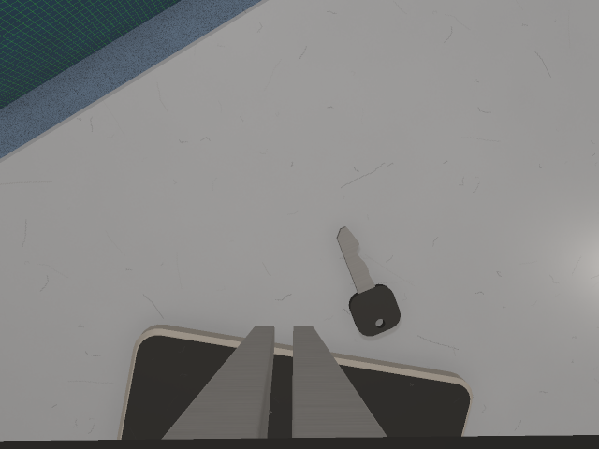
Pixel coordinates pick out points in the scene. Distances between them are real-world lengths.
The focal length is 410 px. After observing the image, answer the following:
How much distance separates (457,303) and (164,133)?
0.139 meters

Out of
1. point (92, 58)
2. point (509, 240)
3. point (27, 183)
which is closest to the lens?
point (27, 183)

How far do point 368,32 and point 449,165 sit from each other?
62 mm

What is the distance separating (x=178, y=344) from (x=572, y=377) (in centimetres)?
17.3

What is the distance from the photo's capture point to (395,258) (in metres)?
0.169

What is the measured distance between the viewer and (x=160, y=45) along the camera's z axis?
0.869 meters

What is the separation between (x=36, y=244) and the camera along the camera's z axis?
0.511 ft

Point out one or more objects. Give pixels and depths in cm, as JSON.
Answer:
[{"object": "phone", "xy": [199, 354], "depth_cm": 15.8}, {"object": "key", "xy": [368, 294], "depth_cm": 16.7}]

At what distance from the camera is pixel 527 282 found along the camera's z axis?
0.176 metres

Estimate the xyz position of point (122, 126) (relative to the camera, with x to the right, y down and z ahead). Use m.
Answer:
(-0.067, -0.037, 0.154)

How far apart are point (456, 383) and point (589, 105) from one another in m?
0.129

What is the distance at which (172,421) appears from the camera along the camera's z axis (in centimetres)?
15.9

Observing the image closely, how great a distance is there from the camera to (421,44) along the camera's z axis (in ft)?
0.529

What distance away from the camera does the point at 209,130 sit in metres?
0.157

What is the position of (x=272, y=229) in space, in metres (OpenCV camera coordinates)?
(-0.011, 0.002, 0.163)

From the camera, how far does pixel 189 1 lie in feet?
2.838

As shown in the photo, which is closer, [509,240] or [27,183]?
[27,183]

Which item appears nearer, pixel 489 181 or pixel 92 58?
pixel 489 181
